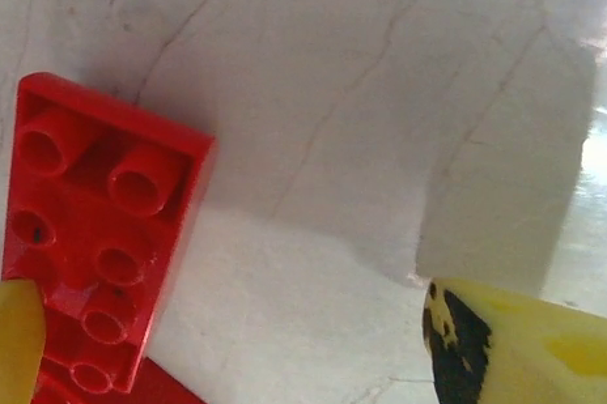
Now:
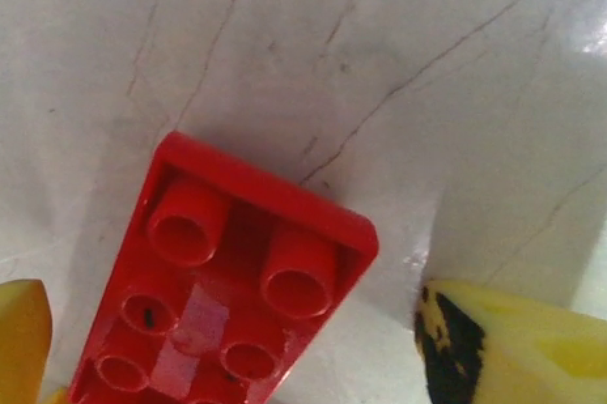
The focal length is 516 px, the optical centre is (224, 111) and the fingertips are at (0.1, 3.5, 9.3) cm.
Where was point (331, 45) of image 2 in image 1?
[113, 7]
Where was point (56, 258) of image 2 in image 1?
out of view
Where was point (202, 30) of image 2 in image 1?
out of view
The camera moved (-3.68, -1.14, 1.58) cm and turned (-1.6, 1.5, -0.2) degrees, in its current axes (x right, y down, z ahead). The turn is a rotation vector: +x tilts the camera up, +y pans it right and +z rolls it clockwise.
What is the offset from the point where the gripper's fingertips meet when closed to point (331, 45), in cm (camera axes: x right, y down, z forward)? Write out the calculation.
Match in image 1: (113, 7)
Lens distortion: small
Corrected for the turn = (113, 7) rotated by (1.6, -1.5, 0.2) degrees = (98, -9)
Shift in x = 98 − 331 = -233 px
Pixels from centre = 98 − 224 = -126 px
Depth = (focal length × move right − pixels from centre × move ahead) / shift = (516 × (-3.68) − (-126) × 1.58) / (-233) = (-1898.88 − (-199.08)) / (-233) = -1699.8 / (-233) = 7.3 cm
Right of the camera = (x − centre x) × depth / focal length = (331 − 224) × 7.3 / 516 = 1.5 cm
Down from the camera = (y − centre y) × depth / focal length = (45 − 111) × 7.3 / 516 = -0.9 cm
Offset = (right, down, depth) − fingertips = (1.5, -0.9, 7.3) − (0.1, 3.5, 9.3) = (1.4, -4.4, -2.0) cm
Would closing now pinch that exact spot? no
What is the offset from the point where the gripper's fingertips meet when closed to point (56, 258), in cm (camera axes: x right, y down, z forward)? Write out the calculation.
Match in image 1: out of view, so can't triangulate
Depth by eye ≈ 10.7 cm
Right of the camera = (x − centre x) × depth / focal length = (56 − 224) × 10.7 / 516 = -3.5 cm
Down from the camera = (y − centre y) × depth / focal length = (258 − 111) × 10.7 / 516 = 3.0 cm
Offset = (right, down, depth) − fingertips = (-3.5, 3.0, 10.7) − (0.1, 3.5, 9.3) = (-3.6, -0.5, 1.4) cm
Would closing now pinch that exact spot? maybe
